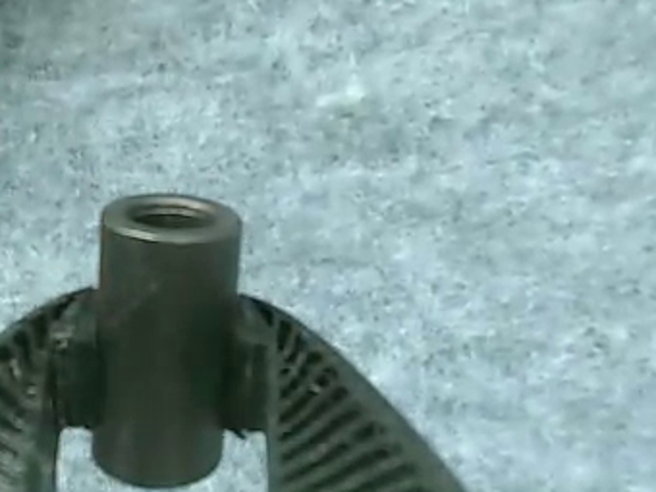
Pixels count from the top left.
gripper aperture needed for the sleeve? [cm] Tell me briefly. Approximately 2 centimeters.
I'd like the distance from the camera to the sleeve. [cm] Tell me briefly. I'd estimate 11 centimeters.
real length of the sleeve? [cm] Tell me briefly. Roughly 4 centimeters at its longest.
